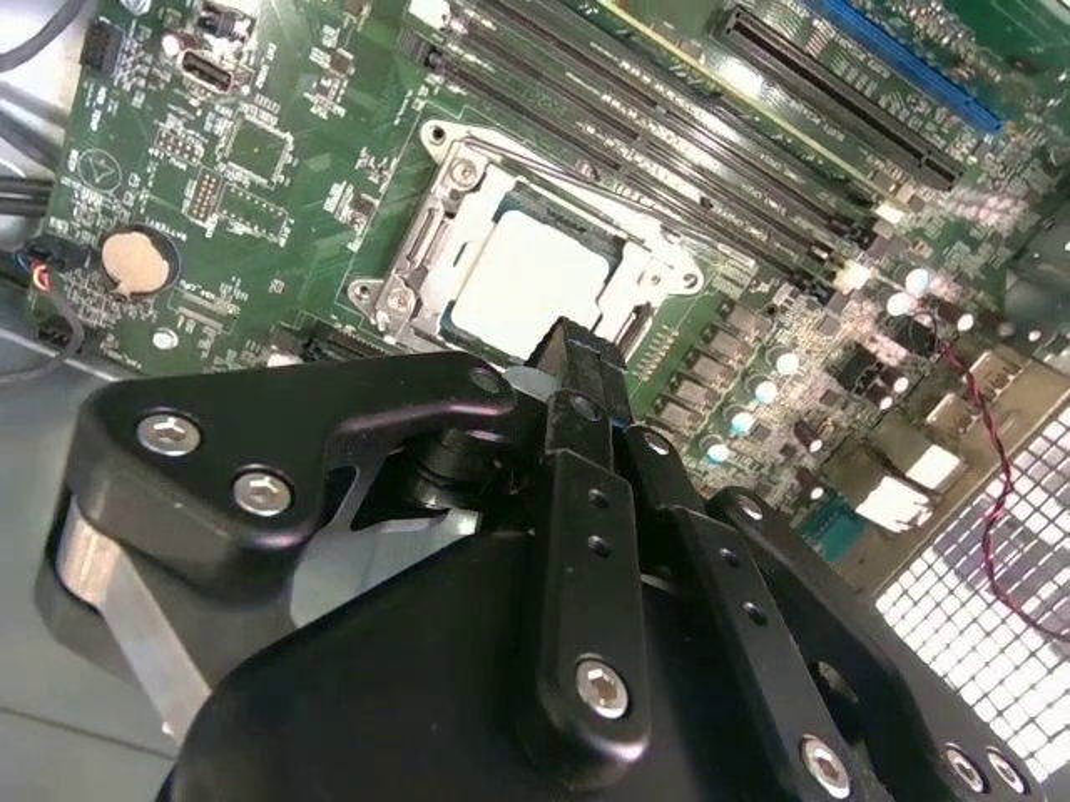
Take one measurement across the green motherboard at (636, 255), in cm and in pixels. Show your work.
Actual size ≈ 31.0 cm
Edges: (94, 255), (1013, 255)
Size in pixels = 1013 − 94 = 919 px
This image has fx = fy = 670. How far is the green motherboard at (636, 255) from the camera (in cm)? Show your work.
Distance = focal length × actual size ÷ size in pixels = 670 × 31.0 ÷ 919 = 22.6 cm
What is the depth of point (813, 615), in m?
0.103
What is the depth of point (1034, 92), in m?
0.169
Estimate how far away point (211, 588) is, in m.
0.069
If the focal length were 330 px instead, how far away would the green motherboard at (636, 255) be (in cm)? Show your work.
Distance = focal length × actual size ÷ size in pixels = 330 × 31.0 ÷ 919 = 11.1 cm
